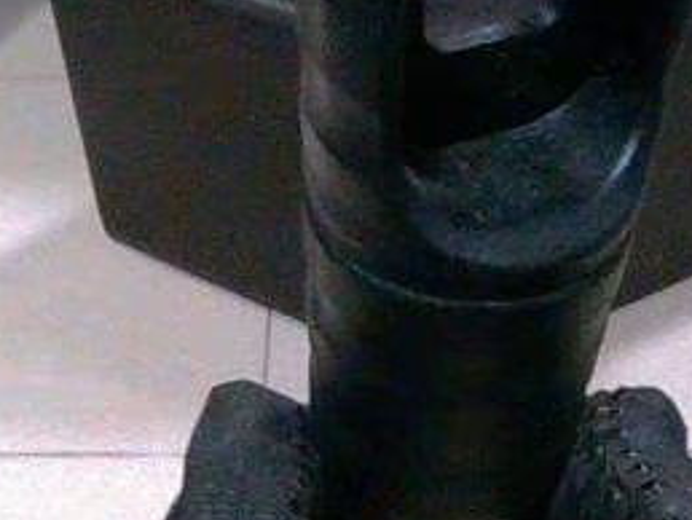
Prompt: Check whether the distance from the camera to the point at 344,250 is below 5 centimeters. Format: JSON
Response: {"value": false}

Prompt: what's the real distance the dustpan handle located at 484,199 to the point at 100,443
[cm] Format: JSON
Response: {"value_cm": 83.8}

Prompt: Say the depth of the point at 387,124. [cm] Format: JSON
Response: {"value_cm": 6.9}

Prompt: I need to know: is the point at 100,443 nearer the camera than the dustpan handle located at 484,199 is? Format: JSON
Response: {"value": false}

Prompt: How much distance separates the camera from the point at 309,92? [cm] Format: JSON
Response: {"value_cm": 7.3}

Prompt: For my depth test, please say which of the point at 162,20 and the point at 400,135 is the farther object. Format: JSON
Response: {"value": "point at 162,20"}

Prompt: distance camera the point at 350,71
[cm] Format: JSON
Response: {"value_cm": 6.8}

